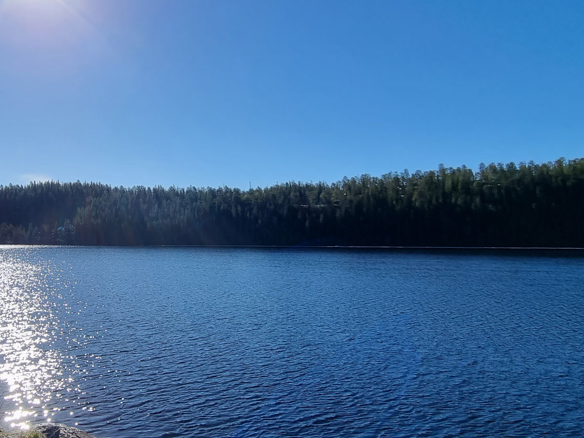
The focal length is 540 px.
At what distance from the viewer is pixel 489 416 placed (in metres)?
16.1

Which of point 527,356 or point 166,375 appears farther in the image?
point 527,356

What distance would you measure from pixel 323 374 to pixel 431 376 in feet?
12.4

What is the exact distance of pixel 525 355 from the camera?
24181 mm

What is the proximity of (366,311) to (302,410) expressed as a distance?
67.1ft

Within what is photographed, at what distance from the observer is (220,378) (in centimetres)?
1882

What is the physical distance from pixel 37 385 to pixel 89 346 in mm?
6005

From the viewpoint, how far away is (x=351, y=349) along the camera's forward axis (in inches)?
949

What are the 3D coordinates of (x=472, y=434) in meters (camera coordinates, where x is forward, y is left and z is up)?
(14.69, -4.53, -5.53)

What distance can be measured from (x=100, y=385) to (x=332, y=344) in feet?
36.7

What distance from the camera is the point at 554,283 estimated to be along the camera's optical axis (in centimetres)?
5570

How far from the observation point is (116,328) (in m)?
28.0

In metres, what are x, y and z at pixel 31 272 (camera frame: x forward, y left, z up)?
(66.69, 34.44, -7.17)

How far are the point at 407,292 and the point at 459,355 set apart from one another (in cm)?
2347

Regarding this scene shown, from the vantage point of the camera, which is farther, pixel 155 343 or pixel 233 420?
pixel 155 343

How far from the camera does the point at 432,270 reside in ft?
230

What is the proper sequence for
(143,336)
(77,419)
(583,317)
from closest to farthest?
(77,419) < (143,336) < (583,317)

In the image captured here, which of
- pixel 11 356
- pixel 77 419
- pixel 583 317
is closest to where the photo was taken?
pixel 77 419

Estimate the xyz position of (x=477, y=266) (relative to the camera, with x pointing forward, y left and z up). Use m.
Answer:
(77.02, -24.22, -6.43)

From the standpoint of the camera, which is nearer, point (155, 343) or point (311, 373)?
point (311, 373)

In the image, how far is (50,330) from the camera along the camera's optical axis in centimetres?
2738

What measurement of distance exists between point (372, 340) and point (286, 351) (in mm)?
4985

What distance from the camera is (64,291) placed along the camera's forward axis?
46067 millimetres
